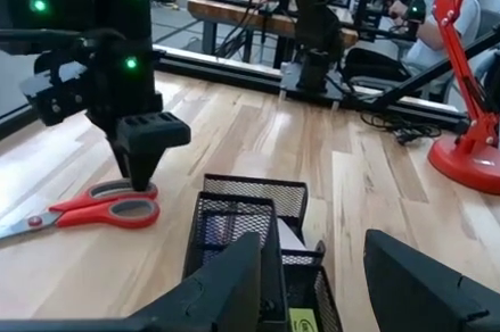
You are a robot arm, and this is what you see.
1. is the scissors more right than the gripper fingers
No
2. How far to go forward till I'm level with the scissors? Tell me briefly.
Looks like 23.7 cm.
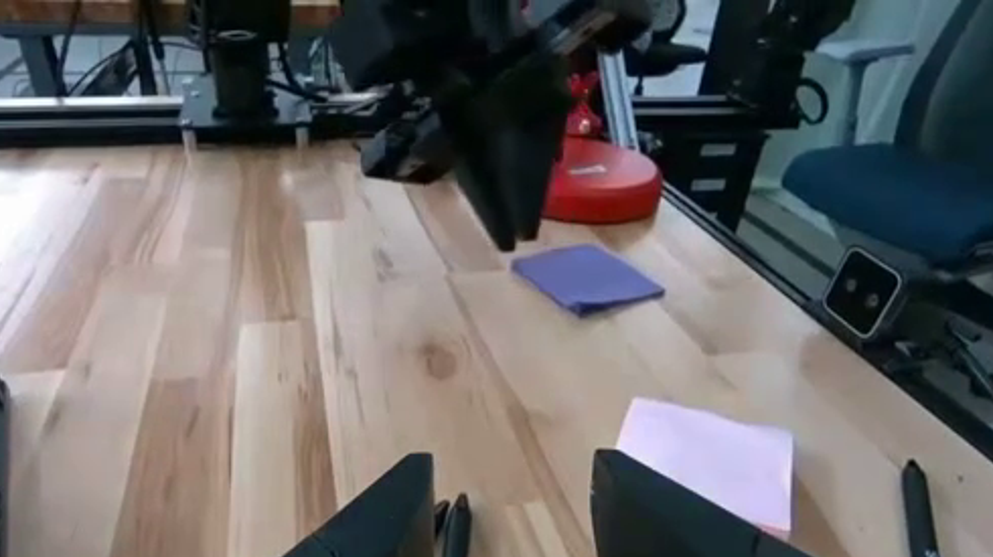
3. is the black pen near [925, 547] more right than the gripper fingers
Yes
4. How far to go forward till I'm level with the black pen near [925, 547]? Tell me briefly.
Looks like 13.5 cm.
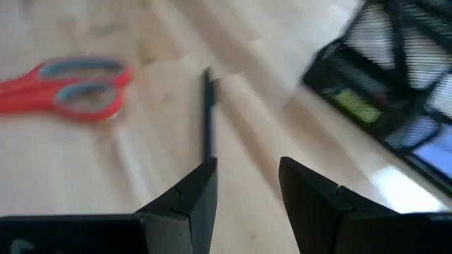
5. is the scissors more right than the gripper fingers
No
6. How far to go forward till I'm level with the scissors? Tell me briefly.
Looks like 7.6 cm.
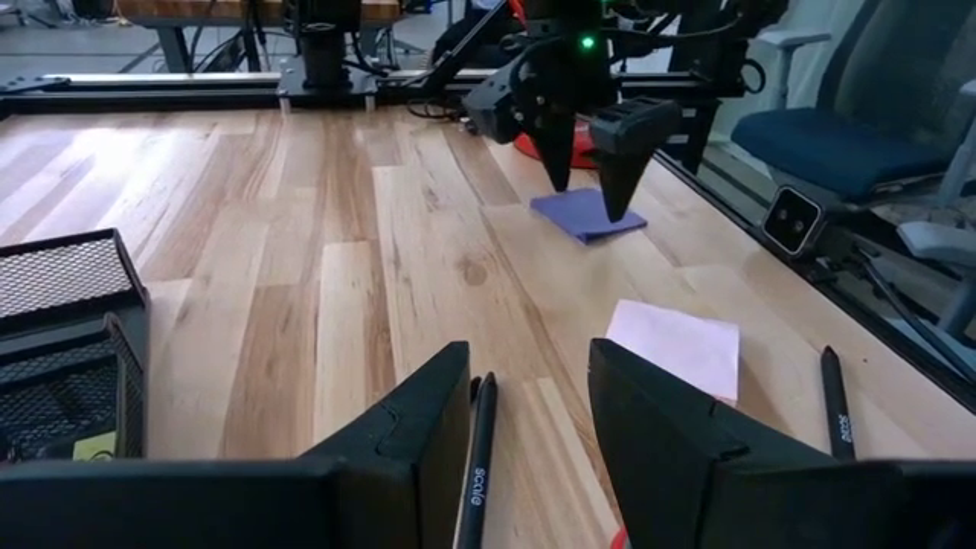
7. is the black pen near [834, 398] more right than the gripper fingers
Yes
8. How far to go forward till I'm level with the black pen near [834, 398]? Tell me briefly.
Looks like 14.5 cm.
